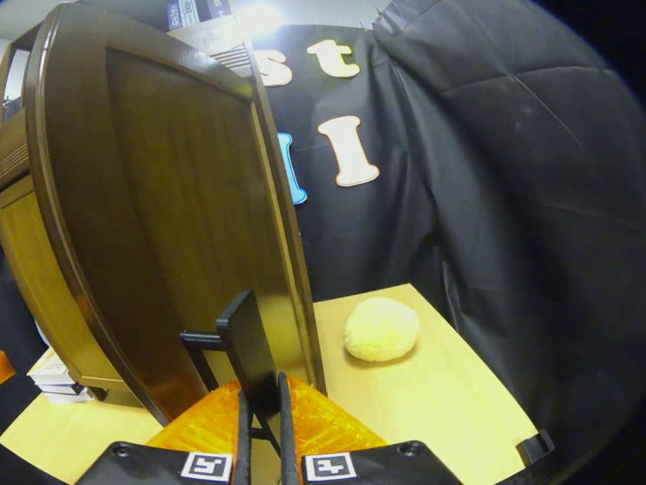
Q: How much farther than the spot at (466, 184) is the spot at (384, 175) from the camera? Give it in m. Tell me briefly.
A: By about 0.041 metres.
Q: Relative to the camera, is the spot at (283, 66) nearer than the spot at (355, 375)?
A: No.
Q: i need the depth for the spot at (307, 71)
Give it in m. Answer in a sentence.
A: The camera is 0.255 metres from the spot at (307, 71).
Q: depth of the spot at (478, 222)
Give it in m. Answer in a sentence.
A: It's about 0.238 metres away.
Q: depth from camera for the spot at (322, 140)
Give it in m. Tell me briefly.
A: 0.272 metres or so.
